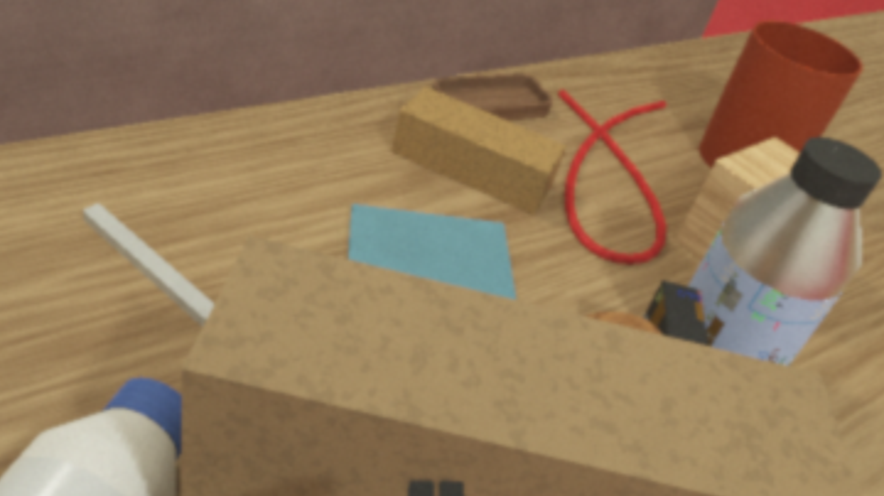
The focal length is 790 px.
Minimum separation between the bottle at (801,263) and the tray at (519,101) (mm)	183
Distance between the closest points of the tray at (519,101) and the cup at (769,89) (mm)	106
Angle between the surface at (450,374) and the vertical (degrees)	90
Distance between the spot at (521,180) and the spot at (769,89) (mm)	168
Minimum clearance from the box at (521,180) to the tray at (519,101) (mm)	21
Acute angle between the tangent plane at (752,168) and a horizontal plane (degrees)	1
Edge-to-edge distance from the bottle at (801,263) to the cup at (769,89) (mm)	144
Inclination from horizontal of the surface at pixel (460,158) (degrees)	90
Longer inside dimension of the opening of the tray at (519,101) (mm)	74
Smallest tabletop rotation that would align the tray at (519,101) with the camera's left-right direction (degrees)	26
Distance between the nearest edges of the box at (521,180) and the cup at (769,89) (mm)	125
